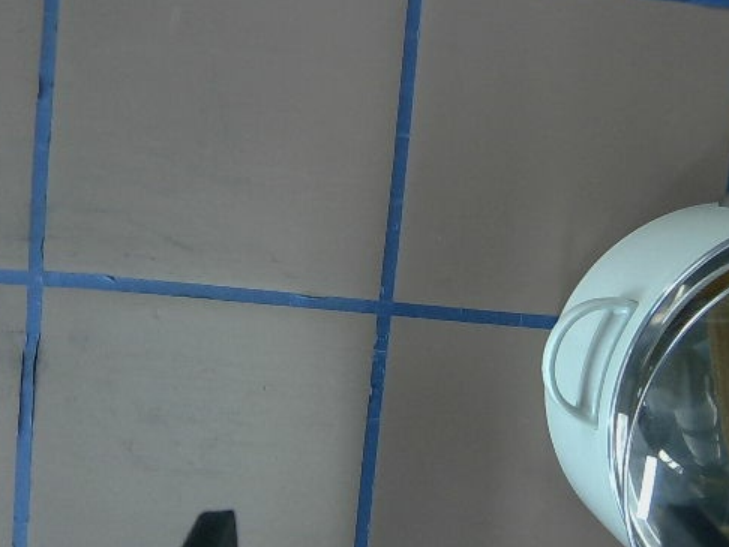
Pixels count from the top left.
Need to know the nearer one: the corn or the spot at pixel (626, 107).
Corn not found.
